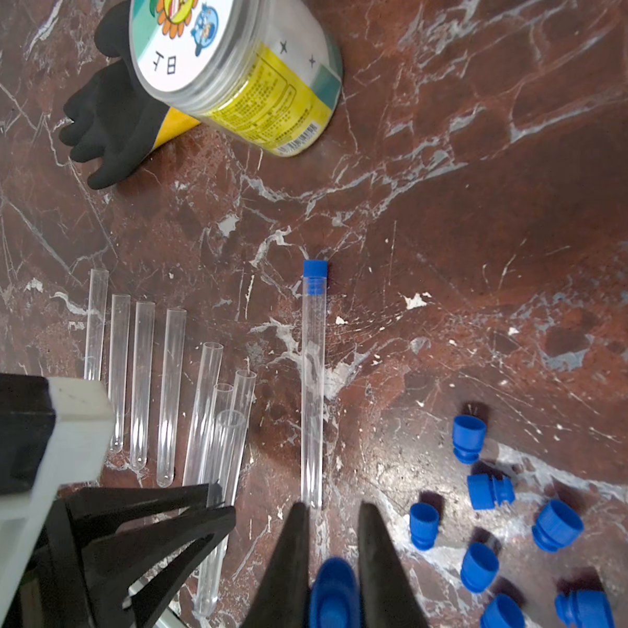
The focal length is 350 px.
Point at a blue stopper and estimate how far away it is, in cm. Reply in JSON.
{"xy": [557, 528], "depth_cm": 15.9}
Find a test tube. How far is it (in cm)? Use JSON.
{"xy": [145, 308], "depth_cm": 31.5}
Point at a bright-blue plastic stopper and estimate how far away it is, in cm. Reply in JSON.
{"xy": [581, 607], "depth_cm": 15.8}
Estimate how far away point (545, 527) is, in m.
0.164
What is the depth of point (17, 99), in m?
0.448
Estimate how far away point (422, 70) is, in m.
0.195
